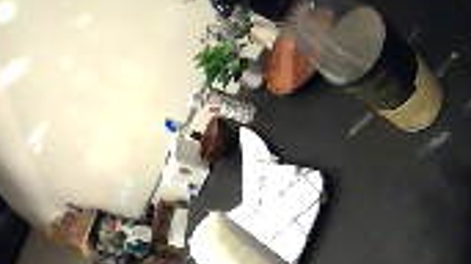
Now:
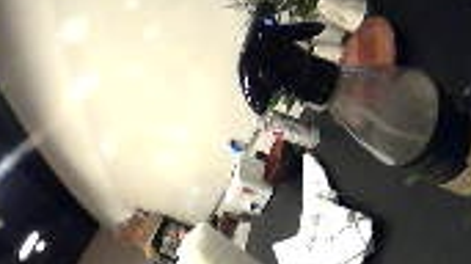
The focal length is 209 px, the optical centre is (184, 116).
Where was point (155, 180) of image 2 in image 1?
[87, 171]
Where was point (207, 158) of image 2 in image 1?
[140, 148]
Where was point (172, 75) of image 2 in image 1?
[107, 55]
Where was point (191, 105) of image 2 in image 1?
[125, 88]
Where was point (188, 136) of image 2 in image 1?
[122, 121]
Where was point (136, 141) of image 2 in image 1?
[66, 129]
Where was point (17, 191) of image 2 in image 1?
out of view
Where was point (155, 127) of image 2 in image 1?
[87, 113]
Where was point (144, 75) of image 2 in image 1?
[77, 55]
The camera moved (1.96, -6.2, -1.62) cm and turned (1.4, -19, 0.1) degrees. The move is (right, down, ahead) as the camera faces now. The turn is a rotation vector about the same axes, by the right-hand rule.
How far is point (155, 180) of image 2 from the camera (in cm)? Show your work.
Match in image 1: (87, 171)
Lens distortion: too large to triangulate
Depth by eye ≈ 183.4 cm
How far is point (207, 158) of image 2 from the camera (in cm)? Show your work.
Match in image 1: (140, 148)
Lens distortion: small
Corrected for the turn = (140, 148) rotated by (-1.4, 19, -0.1) degrees = (210, 153)
Shift in y = 153 − 158 = -5 px, too small to triangulate
Depth by eye ≈ 135.7 cm
